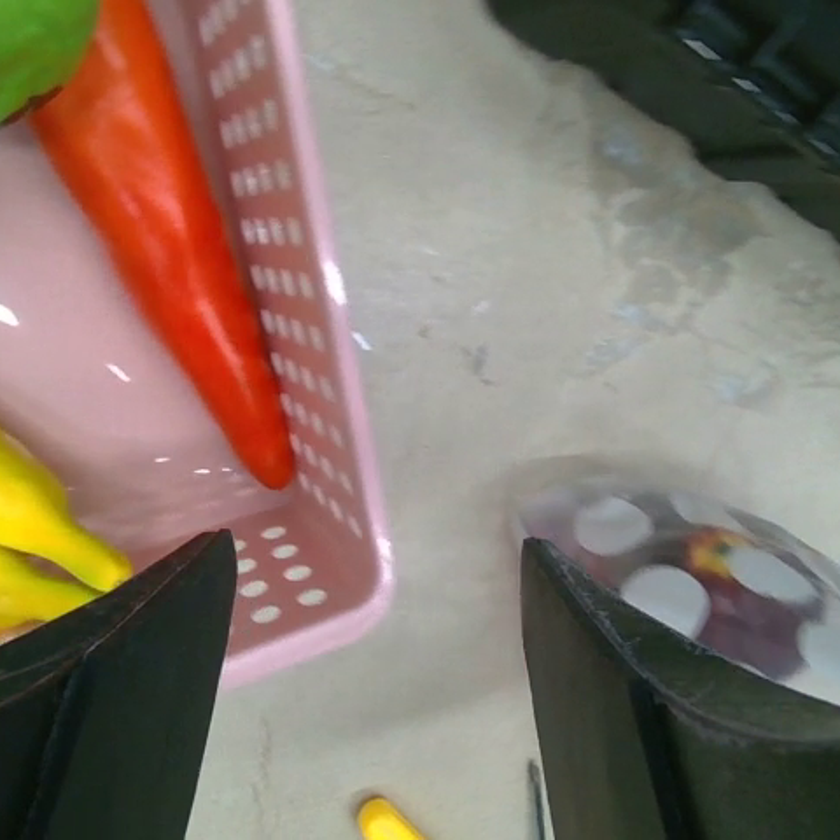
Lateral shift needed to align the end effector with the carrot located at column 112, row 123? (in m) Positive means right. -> -0.074
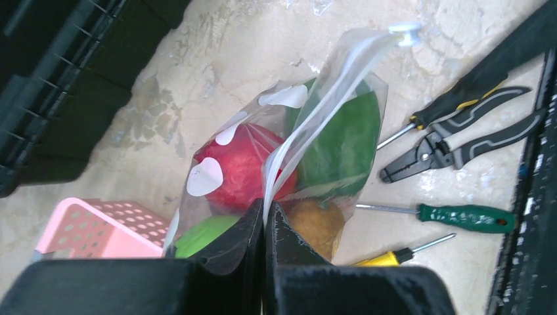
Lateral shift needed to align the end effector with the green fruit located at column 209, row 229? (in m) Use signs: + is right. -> -0.031
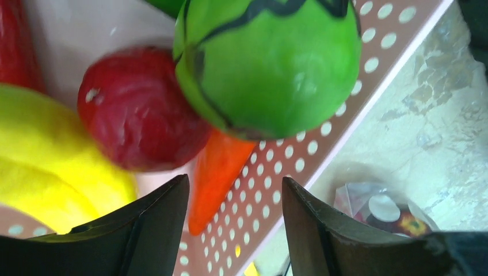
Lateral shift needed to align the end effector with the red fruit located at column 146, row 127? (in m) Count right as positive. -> -0.043
